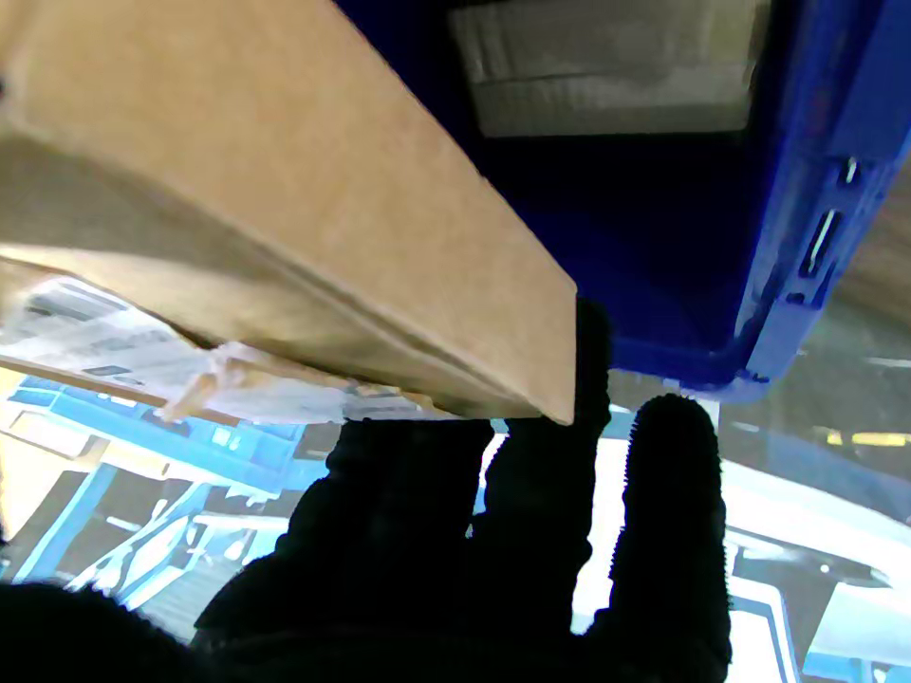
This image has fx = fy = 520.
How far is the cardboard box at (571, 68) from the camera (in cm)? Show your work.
Actual size ≈ 12.2 cm
Endpoints: (465, 68), (754, 68)
Size in pixels = 754 - 465 = 289 px
Depth = focal length · actual size / size in pixels = 520 · 12.2 / 289 = 22.0 cm
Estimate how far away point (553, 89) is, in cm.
24.9
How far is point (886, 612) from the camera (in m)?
0.328
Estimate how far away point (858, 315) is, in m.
0.394
